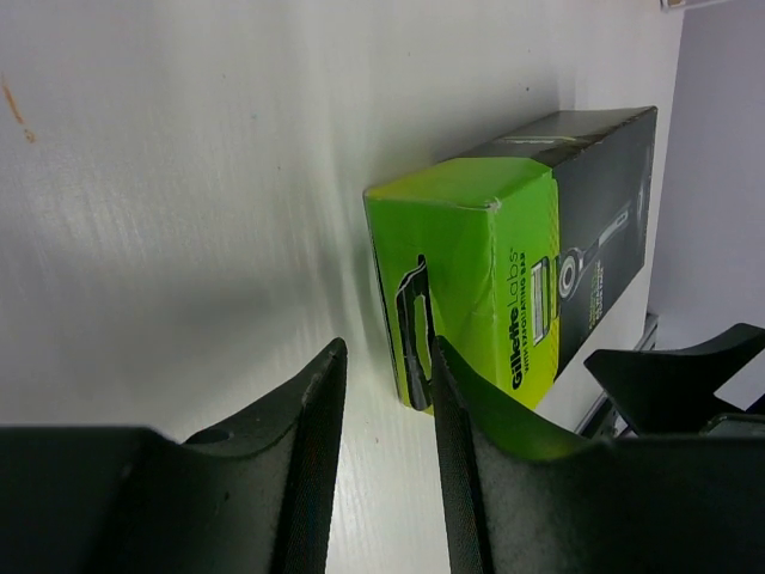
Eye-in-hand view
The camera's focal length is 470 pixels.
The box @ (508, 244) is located 52 millimeters from the end effector's fingertips.
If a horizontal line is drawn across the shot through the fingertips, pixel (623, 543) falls below it.
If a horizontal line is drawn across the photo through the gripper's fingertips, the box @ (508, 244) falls above it.
